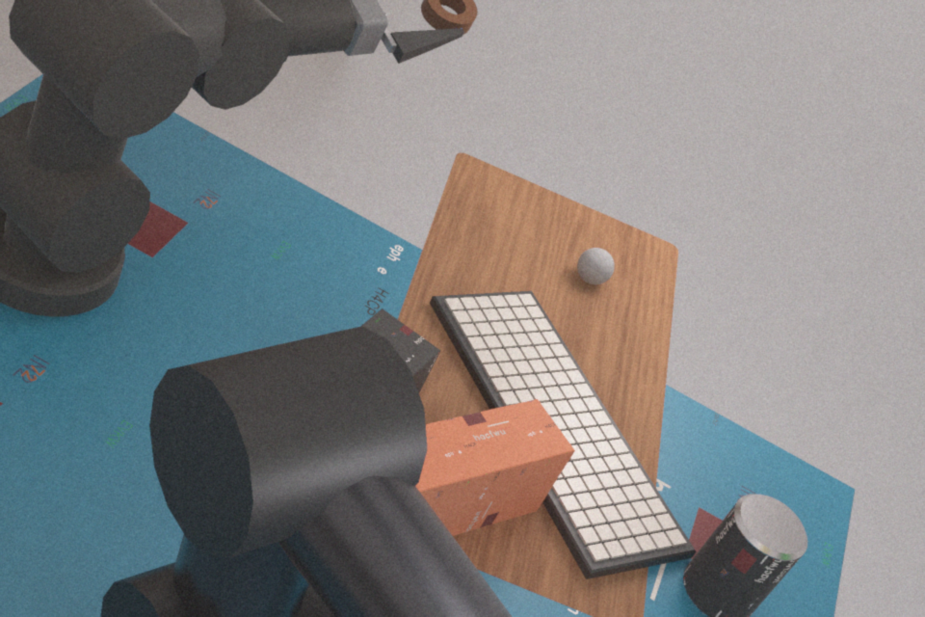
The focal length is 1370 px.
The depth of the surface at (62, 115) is 1.14 m.
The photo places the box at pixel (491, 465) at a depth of 1.19 m.
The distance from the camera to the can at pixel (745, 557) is 1.23 m.
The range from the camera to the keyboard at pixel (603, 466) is 1.35 m.
